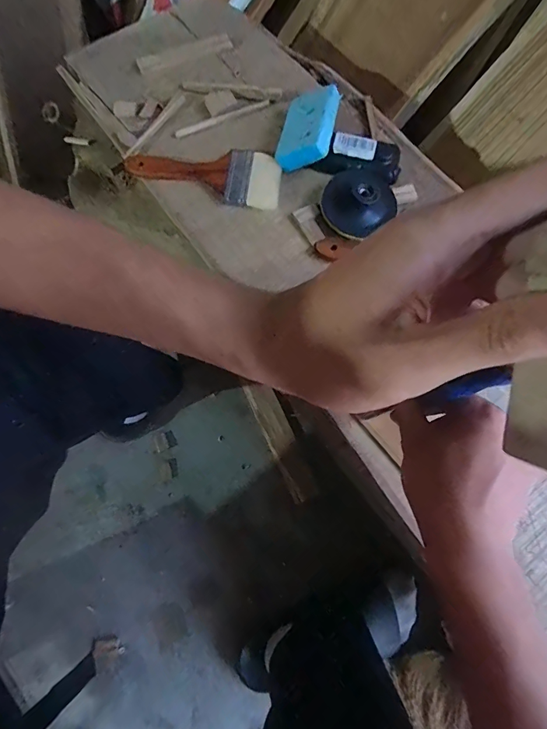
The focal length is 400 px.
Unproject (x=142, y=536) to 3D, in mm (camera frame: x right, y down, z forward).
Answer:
(-207, 271, 631)

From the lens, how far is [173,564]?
618mm

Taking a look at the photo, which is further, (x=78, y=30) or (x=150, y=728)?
(x=78, y=30)

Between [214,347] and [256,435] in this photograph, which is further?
[256,435]

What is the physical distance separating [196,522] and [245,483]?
0.322ft

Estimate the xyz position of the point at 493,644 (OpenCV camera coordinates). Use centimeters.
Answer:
(11.0, 14.0, 20.0)

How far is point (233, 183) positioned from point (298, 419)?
0.394m

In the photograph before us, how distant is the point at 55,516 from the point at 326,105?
685mm

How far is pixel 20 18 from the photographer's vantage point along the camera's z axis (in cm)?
67.5

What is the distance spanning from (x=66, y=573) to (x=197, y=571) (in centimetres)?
19.4

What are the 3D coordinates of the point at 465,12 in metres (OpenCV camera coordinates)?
(0.264, -0.484, 0.549)

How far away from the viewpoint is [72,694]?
15.48 inches

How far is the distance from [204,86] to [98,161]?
262 mm

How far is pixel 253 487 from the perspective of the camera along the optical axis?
26.53 inches

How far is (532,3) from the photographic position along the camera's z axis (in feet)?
1.837

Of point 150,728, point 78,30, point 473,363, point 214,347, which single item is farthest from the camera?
point 78,30

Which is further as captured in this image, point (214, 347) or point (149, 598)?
point (149, 598)

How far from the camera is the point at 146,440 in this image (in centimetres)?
67.0

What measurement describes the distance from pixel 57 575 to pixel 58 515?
83 millimetres

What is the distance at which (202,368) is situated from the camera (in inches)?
26.68

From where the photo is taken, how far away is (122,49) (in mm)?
537

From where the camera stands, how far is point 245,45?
53.9 cm

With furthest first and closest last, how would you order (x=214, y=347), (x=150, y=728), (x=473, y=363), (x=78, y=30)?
(x=78, y=30)
(x=150, y=728)
(x=214, y=347)
(x=473, y=363)
